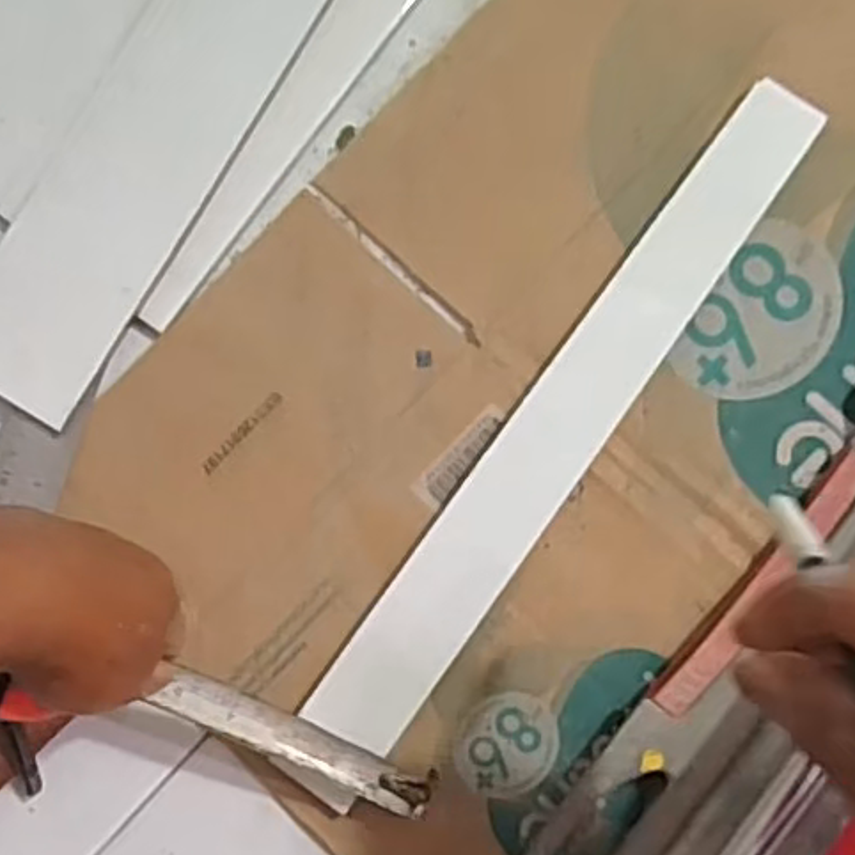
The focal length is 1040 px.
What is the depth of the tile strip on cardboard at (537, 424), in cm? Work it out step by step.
Edge pixels: (796, 96), (337, 738)
Physical span ≈ 37.0 cm
Span in pixels = √((796 − 337)² + (738 − 96)²) = 789 px
Distance from the camera = focal length × physical span ÷ span in pixels = 1040 × 37.0 ÷ 789 = 48.8 cm
